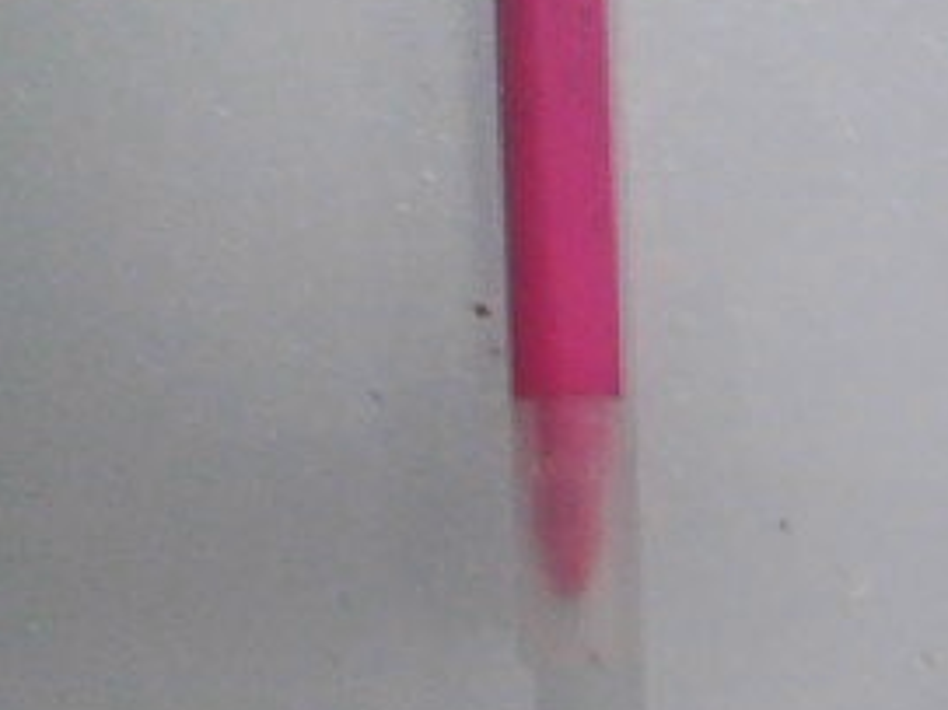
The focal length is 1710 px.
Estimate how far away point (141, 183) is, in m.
0.244
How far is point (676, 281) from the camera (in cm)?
24.2
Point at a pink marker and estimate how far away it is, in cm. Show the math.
Location: (571, 442)
Edge pixels: (507, 199), (612, 194)
Size in pixels = √((612 − 507)² + (199 − 194)²) = 105 px
Physical size ≈ 1.5 cm
Depth = focal length × physical size ÷ size in pixels = 1710 × 1.5 ÷ 105 = 24.4 cm
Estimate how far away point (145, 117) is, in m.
0.244
